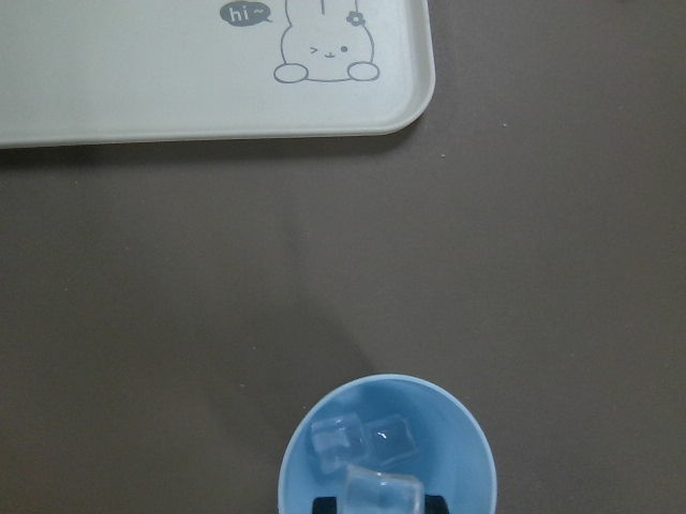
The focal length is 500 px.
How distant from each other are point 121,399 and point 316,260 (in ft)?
0.389

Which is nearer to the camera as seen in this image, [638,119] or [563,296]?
[563,296]

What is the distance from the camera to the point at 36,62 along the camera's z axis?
0.267 metres

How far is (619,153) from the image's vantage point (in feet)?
0.958

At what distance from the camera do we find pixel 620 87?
29.9 centimetres

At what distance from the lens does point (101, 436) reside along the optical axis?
24.1 cm

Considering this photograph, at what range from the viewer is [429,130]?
0.283 meters

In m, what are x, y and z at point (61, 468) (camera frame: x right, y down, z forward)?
(-0.135, 0.100, 0.237)

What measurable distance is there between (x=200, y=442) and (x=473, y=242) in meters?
0.176

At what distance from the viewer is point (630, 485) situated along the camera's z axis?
0.261 meters

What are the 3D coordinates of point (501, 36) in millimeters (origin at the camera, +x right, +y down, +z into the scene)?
(94, -133, 297)

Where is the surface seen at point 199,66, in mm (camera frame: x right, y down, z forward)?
(-79, -107, 275)

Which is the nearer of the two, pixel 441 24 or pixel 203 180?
pixel 203 180

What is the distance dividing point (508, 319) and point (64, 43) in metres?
0.284

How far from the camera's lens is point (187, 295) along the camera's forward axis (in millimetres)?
256

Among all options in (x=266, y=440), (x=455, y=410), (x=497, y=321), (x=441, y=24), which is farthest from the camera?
(x=441, y=24)

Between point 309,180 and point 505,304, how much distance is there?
12.6cm

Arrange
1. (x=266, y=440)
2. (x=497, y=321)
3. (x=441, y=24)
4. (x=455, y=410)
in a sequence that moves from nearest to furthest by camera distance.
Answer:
(x=455, y=410)
(x=266, y=440)
(x=497, y=321)
(x=441, y=24)

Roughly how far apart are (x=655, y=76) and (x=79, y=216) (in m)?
0.342

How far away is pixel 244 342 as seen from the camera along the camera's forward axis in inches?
10.04

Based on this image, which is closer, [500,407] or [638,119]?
[500,407]

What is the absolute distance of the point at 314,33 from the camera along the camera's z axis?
11.21 inches

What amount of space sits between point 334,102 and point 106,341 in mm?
174
